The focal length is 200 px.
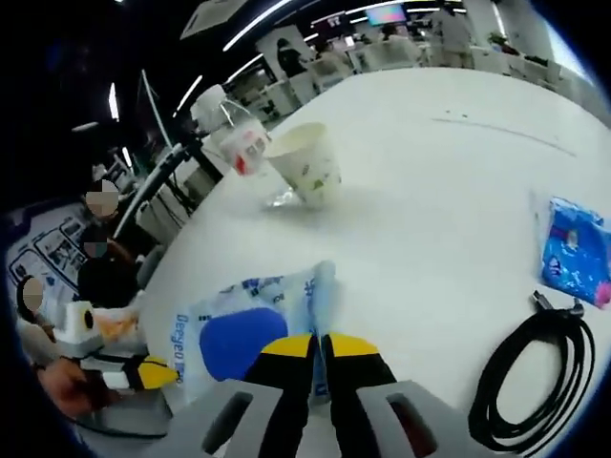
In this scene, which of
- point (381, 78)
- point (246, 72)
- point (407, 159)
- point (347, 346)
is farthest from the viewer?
point (246, 72)

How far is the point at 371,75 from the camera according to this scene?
0.603 m

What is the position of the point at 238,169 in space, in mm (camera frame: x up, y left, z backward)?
(82, 92, -221)

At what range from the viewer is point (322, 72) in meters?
2.071

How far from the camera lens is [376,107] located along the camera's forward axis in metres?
0.360

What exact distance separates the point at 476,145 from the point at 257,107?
4.681 meters

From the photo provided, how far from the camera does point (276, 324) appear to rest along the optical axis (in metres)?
0.143

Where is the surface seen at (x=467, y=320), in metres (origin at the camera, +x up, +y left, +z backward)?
(-0.057, -0.105, -0.101)

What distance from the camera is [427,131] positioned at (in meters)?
0.240

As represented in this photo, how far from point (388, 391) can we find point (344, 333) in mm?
89

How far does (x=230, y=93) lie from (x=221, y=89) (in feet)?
16.791

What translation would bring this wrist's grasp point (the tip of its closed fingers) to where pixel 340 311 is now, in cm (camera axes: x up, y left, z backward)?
(-0.2, -0.8, -2.2)

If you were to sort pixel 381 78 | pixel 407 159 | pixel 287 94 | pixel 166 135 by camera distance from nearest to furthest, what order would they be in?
1. pixel 407 159
2. pixel 166 135
3. pixel 381 78
4. pixel 287 94

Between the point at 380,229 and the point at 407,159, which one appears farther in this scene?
the point at 407,159

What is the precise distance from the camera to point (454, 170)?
0.179 meters

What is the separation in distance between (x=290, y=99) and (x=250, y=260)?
3934 mm

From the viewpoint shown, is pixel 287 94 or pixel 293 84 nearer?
pixel 293 84

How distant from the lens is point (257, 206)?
0.978ft

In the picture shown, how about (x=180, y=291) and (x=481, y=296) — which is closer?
(x=481, y=296)

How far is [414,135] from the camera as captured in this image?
244mm

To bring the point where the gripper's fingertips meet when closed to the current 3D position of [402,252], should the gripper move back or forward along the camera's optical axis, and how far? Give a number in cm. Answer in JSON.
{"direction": "forward", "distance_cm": 2.9}

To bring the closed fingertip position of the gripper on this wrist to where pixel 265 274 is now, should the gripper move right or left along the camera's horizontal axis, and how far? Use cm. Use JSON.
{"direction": "left", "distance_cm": 6.3}

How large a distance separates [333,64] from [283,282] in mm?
2860

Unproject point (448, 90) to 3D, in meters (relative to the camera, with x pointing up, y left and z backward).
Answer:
(0.362, -0.325, -0.311)

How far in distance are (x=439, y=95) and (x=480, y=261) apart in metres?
0.412

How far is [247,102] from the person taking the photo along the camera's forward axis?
143.62 inches

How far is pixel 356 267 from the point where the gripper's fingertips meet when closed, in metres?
0.055
